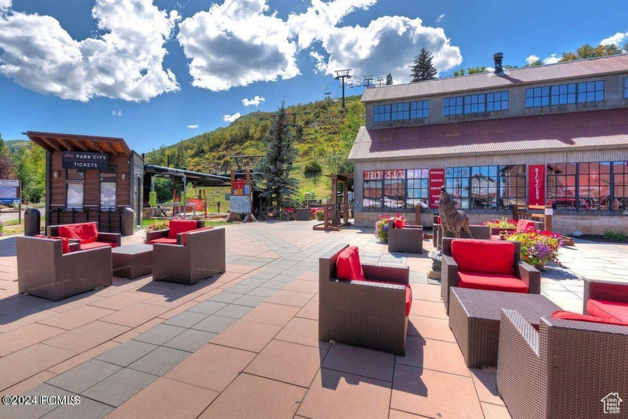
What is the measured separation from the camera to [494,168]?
1219 cm

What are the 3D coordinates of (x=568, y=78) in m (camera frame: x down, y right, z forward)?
(-6.34, 12.30, 13.44)

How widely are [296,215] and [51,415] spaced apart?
15318 millimetres

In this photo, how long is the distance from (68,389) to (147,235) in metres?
4.15

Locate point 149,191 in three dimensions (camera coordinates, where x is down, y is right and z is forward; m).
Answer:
(-1.36, -12.18, 20.59)

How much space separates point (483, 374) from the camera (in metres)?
2.18

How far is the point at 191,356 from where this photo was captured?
2414 millimetres

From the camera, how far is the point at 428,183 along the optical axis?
1297 cm

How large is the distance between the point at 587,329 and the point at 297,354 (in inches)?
77.8

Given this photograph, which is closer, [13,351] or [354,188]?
[13,351]

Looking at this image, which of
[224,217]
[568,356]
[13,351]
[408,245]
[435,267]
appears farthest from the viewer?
[224,217]

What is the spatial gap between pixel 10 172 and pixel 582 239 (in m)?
47.4

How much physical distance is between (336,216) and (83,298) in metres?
10.7

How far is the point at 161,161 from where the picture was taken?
43781 millimetres

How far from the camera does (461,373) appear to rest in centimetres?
220

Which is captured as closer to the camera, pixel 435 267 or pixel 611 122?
pixel 435 267

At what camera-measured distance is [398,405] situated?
183cm

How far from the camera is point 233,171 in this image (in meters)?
16.0

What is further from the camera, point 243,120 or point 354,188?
point 243,120

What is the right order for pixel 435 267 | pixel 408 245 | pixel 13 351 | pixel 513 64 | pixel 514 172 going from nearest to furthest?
pixel 13 351 → pixel 435 267 → pixel 408 245 → pixel 514 172 → pixel 513 64

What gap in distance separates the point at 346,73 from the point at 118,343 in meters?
56.2

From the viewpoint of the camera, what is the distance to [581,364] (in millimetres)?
1302

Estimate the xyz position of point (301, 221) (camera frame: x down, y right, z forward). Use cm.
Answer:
(70, -72, 1592)
